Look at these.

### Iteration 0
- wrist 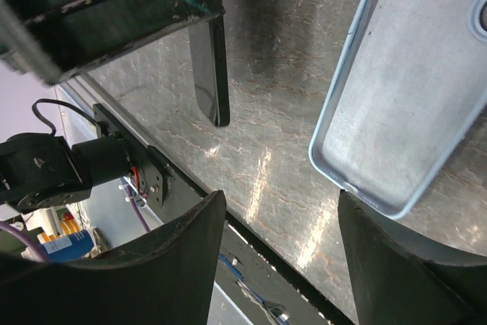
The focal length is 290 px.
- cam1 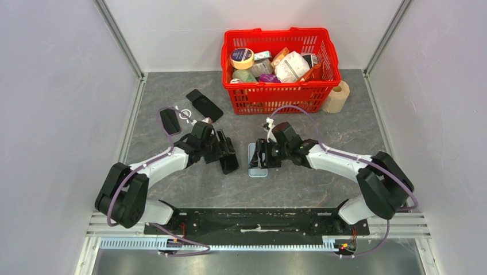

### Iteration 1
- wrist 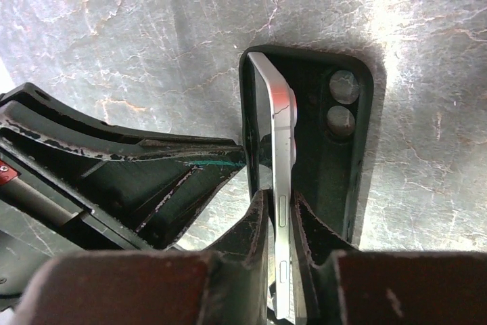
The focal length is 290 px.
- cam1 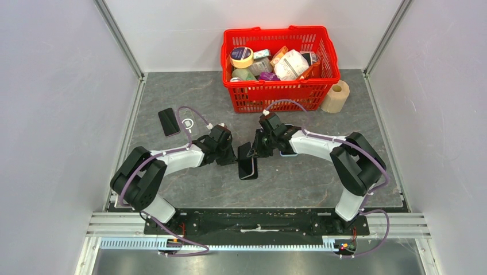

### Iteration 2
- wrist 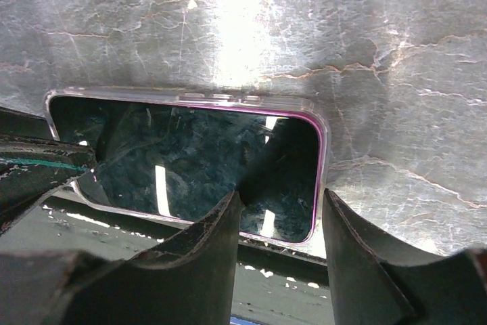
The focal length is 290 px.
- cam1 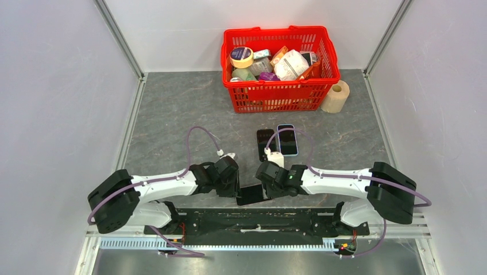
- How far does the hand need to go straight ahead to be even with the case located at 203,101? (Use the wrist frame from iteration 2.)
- 2.9 cm
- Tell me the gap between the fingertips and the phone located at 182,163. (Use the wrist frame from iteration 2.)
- 5.5 cm
